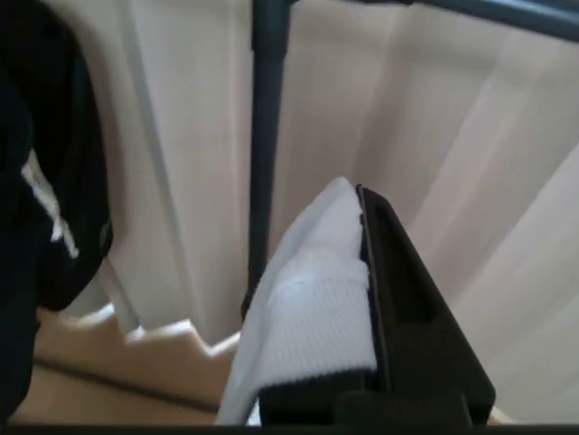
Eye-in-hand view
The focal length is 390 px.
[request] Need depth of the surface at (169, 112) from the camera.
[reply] About 63.6 cm from the camera.
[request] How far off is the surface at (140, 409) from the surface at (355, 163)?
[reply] Roughly 98.4 cm.
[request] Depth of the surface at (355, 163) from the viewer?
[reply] Close to 66.1 cm.
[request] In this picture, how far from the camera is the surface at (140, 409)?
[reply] 116.7 cm.
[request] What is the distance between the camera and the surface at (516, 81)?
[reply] Looks like 47.5 cm.
